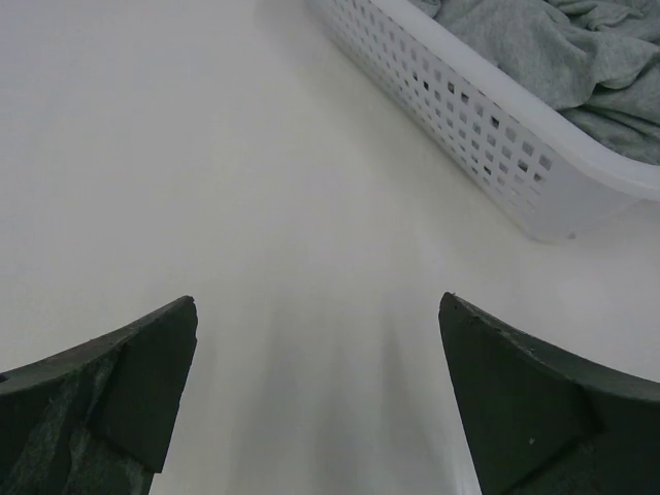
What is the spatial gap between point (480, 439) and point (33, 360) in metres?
0.235

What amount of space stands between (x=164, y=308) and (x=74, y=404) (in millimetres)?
53

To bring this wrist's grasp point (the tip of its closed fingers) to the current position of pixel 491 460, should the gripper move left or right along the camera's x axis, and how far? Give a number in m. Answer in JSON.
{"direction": "right", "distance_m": 0.047}

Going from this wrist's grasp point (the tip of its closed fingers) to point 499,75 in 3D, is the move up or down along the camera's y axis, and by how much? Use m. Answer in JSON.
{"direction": "up", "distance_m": 0.094}

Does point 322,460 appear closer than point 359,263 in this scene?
Yes

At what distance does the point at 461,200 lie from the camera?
265mm

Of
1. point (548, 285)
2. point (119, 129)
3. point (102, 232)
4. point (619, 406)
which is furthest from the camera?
point (119, 129)

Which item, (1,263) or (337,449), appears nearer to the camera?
(337,449)

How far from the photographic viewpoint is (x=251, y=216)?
0.266 metres

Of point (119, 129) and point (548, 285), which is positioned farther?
point (119, 129)

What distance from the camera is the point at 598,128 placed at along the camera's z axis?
264 millimetres

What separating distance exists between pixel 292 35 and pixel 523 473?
1.246 ft

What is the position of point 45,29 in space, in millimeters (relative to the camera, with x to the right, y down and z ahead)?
(-284, -221, 399)

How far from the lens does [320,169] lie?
0.929 feet

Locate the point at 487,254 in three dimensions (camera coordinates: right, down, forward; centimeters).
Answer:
(9.5, 0.2, 24.4)

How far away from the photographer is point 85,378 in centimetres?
7.8

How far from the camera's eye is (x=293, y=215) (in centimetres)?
26.5

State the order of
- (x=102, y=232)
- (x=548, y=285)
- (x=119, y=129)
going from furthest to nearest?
(x=119, y=129)
(x=102, y=232)
(x=548, y=285)

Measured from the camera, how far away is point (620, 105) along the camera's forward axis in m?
0.249

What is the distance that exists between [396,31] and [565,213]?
0.449ft

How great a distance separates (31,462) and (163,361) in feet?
0.170

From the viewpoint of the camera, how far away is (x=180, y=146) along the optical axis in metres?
0.301

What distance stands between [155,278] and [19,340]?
0.081 m

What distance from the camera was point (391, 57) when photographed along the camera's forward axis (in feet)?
0.836

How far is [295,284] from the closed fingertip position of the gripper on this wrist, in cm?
9.2

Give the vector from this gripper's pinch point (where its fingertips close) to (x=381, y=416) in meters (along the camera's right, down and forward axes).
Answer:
(0.029, 0.062, 0.051)

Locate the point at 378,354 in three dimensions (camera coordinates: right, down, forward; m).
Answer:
(0.026, 0.055, 0.216)
